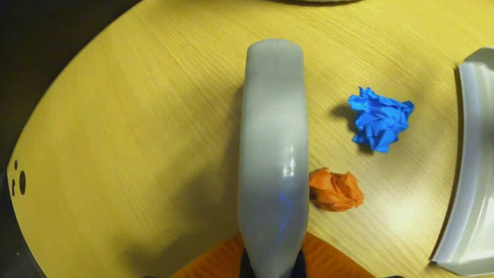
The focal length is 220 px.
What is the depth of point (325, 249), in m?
0.11
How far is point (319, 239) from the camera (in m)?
0.12
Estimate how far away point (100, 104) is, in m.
0.20
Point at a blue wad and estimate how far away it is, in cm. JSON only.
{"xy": [380, 118], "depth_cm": 13.3}
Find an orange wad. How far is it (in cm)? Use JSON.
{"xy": [336, 189], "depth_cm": 12.7}
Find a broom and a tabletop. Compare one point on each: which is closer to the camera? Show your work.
Broom: at (273, 156), depth ~ 10.6 cm
Tabletop: at (136, 141), depth ~ 17.5 cm
Depths: 10.6 < 17.5
Closer: broom
